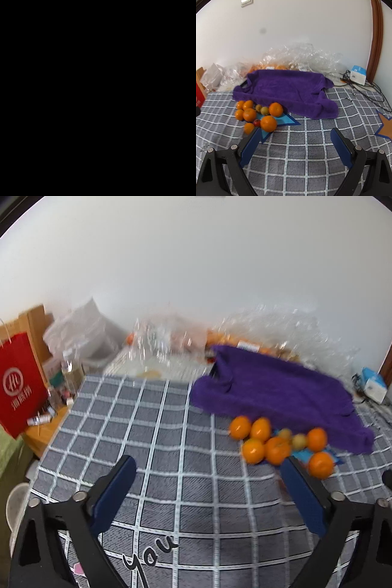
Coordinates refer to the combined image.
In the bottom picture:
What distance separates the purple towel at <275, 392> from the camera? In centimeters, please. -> 36.1 cm
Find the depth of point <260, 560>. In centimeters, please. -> 13.0 cm
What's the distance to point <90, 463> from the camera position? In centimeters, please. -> 21.3 cm
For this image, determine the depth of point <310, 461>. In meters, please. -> 0.218 m
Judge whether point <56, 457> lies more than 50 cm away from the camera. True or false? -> false
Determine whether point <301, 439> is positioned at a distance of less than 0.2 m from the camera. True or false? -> false
